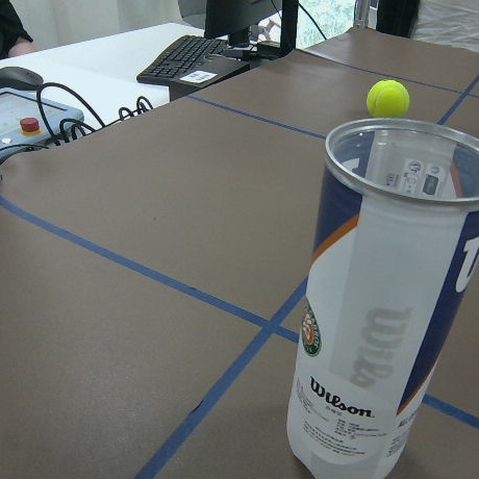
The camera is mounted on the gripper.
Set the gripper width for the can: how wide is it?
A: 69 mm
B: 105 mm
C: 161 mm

A

